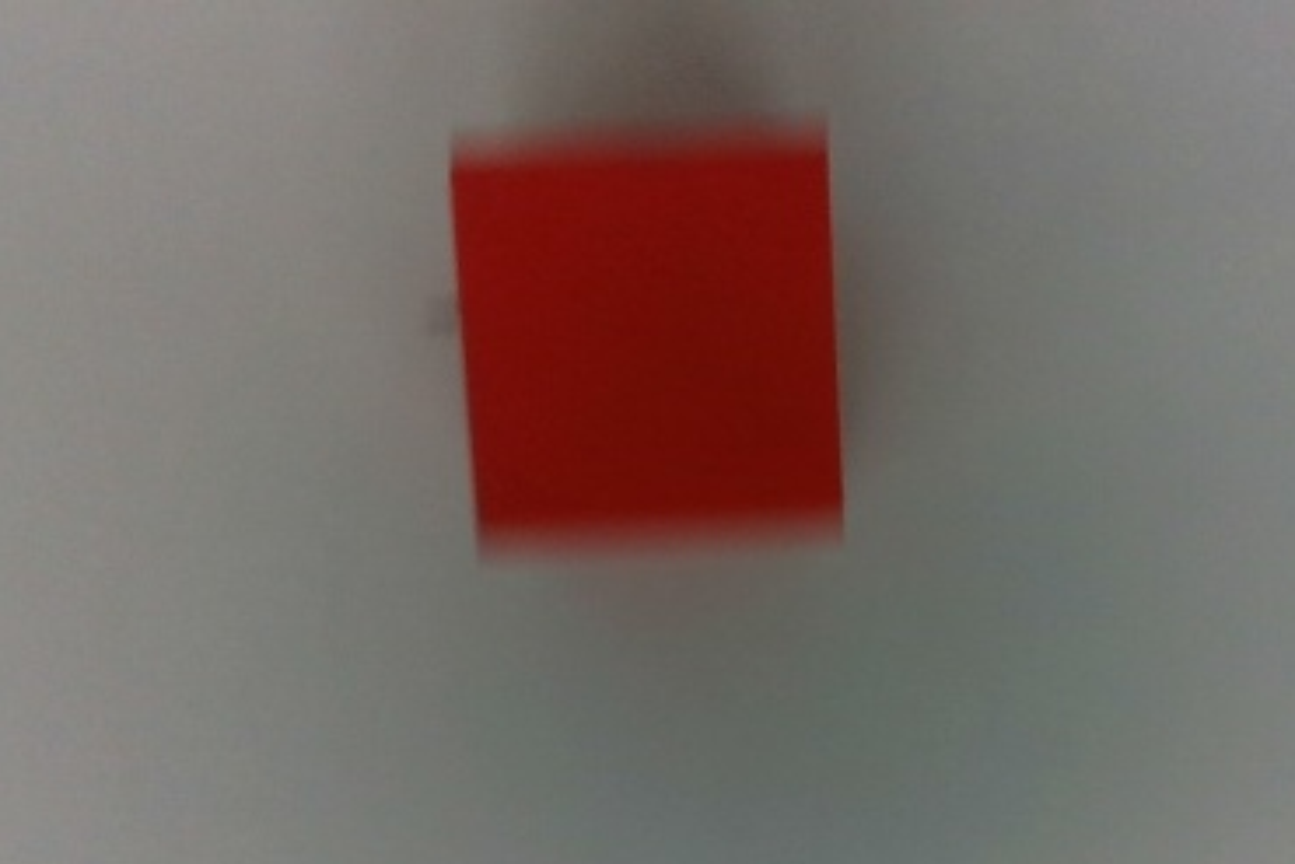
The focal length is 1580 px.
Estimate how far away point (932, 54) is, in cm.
25.2
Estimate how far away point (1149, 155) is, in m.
0.26
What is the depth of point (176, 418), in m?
0.26
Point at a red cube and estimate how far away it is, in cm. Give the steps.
Position in the image: (642, 239)
Edge pixels: (466, 346), (833, 330)
Size in pixels = √((833 - 466)² + (346 - 330)²) = 367 px
True size ≈ 4.6 cm
Distance = focal length · true size / size in pixels = 1580 · 4.6 / 367 = 19.8 cm
